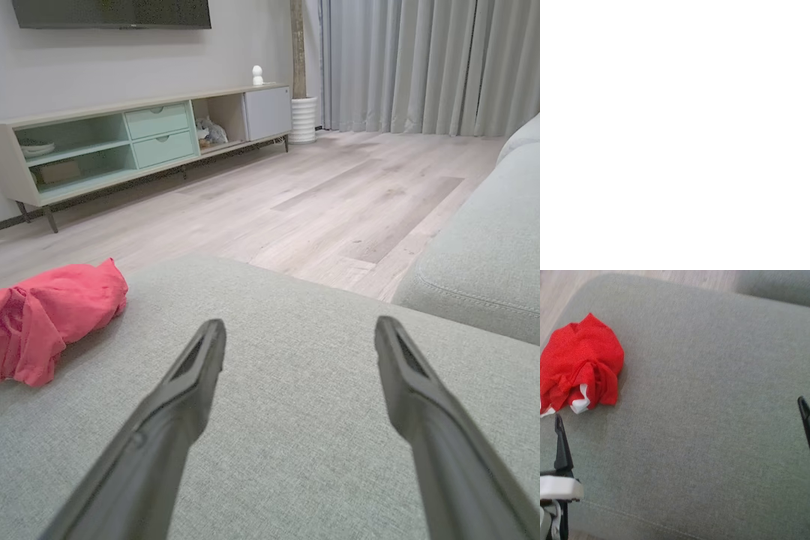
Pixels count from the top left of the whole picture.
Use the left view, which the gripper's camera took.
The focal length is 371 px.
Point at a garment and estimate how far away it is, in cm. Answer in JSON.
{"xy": [31, 322], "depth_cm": 33.8}
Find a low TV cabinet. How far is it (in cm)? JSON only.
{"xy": [136, 141], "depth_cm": 199.3}
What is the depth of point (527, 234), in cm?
59.9
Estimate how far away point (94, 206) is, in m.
2.150
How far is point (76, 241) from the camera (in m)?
1.712
